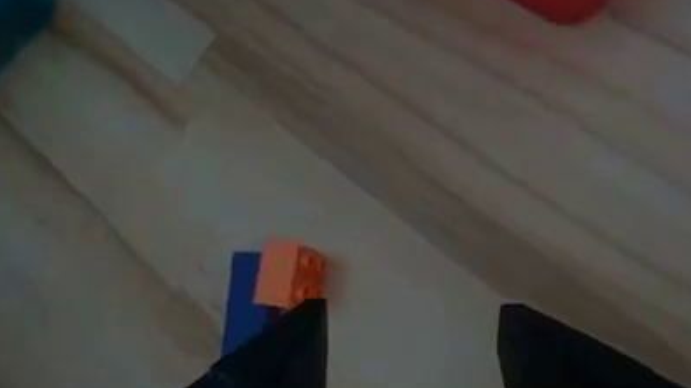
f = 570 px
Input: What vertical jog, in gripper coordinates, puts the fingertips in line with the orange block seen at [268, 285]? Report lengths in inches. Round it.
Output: down: 3 inches
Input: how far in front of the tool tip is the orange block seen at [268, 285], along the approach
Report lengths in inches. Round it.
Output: 6 inches
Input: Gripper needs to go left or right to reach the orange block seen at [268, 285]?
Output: left
